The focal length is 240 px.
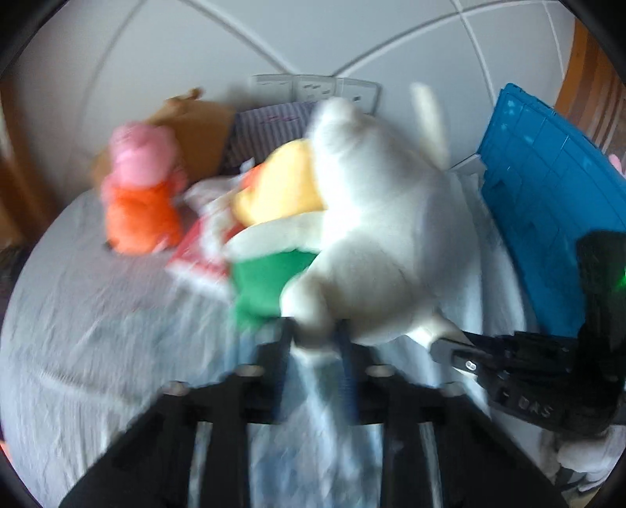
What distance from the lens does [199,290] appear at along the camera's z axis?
280 millimetres

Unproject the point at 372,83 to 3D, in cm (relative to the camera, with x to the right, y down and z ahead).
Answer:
(12.3, -37.2, 38.1)

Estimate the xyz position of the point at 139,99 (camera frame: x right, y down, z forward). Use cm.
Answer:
(-35.2, -33.6, 30.5)

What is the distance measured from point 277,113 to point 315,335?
354mm

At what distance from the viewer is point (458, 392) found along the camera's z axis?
0.064 m

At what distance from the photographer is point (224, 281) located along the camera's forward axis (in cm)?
24.4

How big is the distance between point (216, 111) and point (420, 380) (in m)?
0.467

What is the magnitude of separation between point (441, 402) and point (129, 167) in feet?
1.173

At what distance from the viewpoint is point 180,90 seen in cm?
32.7

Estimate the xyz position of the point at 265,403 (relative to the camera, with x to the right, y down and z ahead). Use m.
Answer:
(-0.015, 0.046, 0.069)

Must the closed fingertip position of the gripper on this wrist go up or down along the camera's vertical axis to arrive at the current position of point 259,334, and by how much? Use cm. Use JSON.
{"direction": "down", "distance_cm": 4.4}

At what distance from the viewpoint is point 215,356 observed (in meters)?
0.236

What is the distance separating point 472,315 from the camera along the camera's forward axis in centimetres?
28.7

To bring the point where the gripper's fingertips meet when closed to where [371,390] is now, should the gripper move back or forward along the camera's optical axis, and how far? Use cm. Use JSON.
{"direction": "back", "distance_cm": 5.8}

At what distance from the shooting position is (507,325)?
0.283 metres

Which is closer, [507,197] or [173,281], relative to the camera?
[173,281]

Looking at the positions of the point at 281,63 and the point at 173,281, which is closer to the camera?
the point at 173,281

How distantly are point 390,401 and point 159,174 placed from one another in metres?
0.329

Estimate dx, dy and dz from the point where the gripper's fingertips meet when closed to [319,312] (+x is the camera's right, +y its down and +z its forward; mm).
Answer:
(4, -12, -17)

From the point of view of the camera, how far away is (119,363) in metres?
0.207

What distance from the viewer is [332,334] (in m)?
0.115

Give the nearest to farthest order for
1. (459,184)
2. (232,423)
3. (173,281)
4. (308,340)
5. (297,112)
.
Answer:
(232,423)
(308,340)
(173,281)
(297,112)
(459,184)

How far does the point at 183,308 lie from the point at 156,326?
0.044m

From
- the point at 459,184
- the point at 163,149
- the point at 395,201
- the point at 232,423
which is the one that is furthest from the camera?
the point at 459,184

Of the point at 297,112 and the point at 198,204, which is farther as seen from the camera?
the point at 297,112

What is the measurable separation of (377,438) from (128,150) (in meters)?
0.438

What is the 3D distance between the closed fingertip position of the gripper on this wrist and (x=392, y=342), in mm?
171
